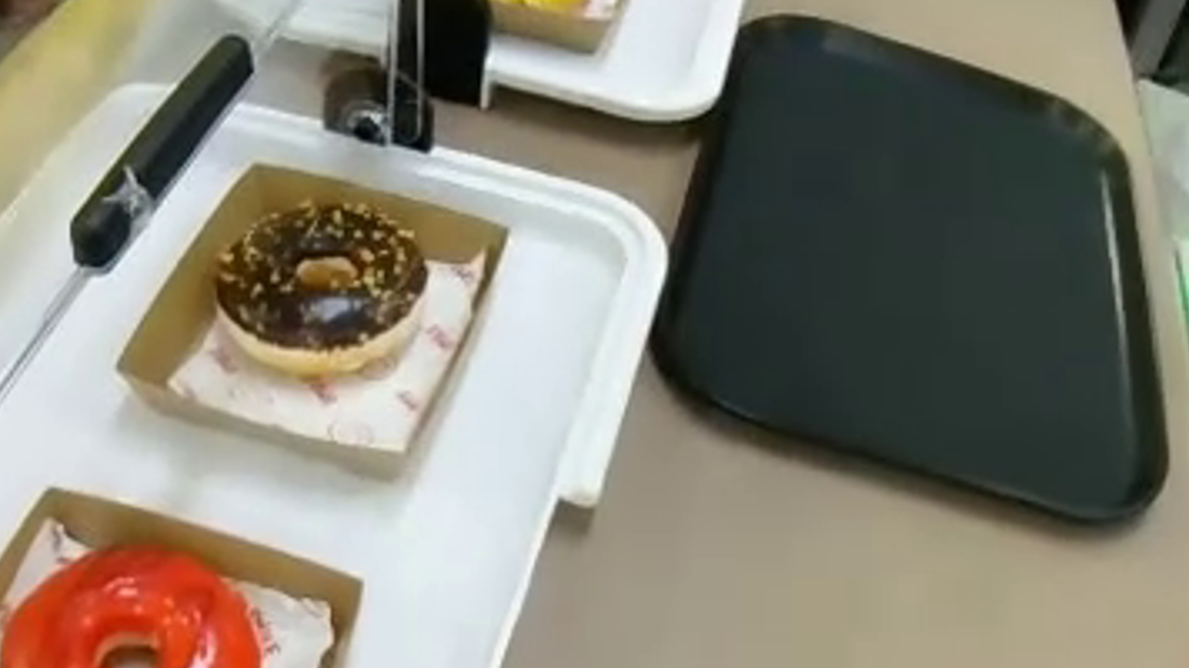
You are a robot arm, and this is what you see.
Sliding the black tray at (903,288) over to the red donut at (161,606) would move it in the image in this vertical direction: down.
The way the white tray at (659,71) must go, vertically in the frame, to land at the red donut at (161,606) is down.
Since the black tray at (903,288) won't move, the chocolate crumb-topped donut at (325,278) must go to the right in the image to meet it.
With the camera unmoved, the horizontal direction the red donut at (161,606) must move in to be centred is right.
With respect to the chocolate crumb-topped donut at (325,278), the white tray at (659,71) is positioned to the right in the frame.
The answer for where the chocolate crumb-topped donut at (325,278) is vertically in the image relative to the red donut at (161,606) is up.
